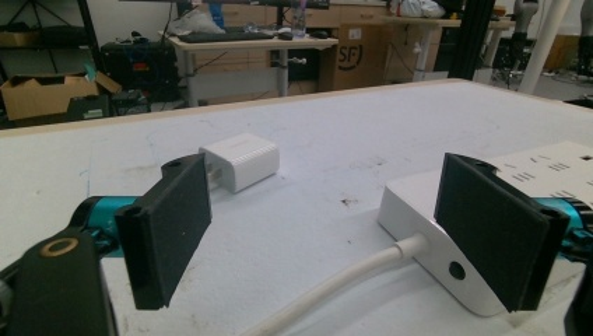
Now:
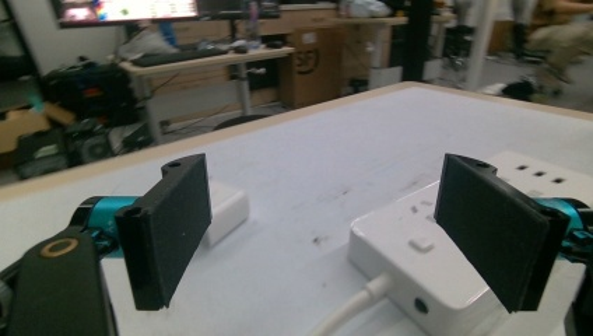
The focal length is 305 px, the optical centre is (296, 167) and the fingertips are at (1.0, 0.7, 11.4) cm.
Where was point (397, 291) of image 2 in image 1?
[430, 255]
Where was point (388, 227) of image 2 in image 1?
[426, 190]
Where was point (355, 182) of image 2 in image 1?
[392, 156]
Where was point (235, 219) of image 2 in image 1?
[264, 171]
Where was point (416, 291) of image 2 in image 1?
[452, 255]
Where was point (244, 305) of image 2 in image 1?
[263, 247]
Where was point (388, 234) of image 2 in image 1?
[425, 197]
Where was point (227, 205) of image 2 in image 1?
[259, 153]
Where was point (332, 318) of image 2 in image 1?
[356, 266]
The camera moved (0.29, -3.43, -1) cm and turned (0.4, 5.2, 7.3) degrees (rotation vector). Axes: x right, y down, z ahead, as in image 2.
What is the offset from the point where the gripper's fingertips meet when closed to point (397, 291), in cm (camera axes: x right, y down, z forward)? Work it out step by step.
Same point in image 1: (430, 255)
Lens distortion: small
Without the rotation = (430, 255) rotated by (-0.4, -5.2, -7.3) degrees = (408, 239)
Disparity in y = 239 - 291 = -52 px
Pixels from centre = 239 - 167 = 72 px
Depth = (focal length * move down - pixels from centre * move ahead) / disparity = (305 * (-3.43) - 72 * (-1)) / (-52) = (-1046.15 - (-72)) / (-52) = -974.15 / (-52) = 18.7 cm
Right of the camera = (x - centre x) * depth / focal length = (397 - 296) * 18.7 / 305 = 6.2 cm
Down from the camera = (y - centre y) * depth / focal length = (291 - 167) * 18.7 / 305 = 7.6 cm
Offset = (right, down, depth) - fingertips = (6.2, 7.6, 18.7) - (1.0, 0.7, 11.4) = (5.2, 6.9, 7.3) cm
Is that point where the fingertips would close? no
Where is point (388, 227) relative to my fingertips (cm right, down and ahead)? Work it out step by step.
Same point in image 1: (426, 190)
Lens distortion: small
Without the rotation = (426, 190) rotated by (-0.4, -5.2, -7.3) degrees = (396, 177)
Disparity in y = 177 - 227 = -50 px
Pixels from centre = 177 - 167 = 10 px
Depth = (focal length * move down - pixels from centre * move ahead) / disparity = (305 * (-3.43) - 10 * (-1)) / (-50) = (-1046.15 - (-10)) / (-50) = -1036.15 / (-50) = 20.7 cm
Right of the camera = (x - centre x) * depth / focal length = (388 - 296) * 20.7 / 305 = 6.2 cm
Down from the camera = (y - centre y) * depth / focal length = (227 - 167) * 20.7 / 305 = 4.1 cm
Offset = (right, down, depth) - fingertips = (6.2, 4.1, 20.7) - (1.0, 0.7, 11.4) = (5.2, 3.4, 9.3) cm
Is that point where the fingertips would close? no
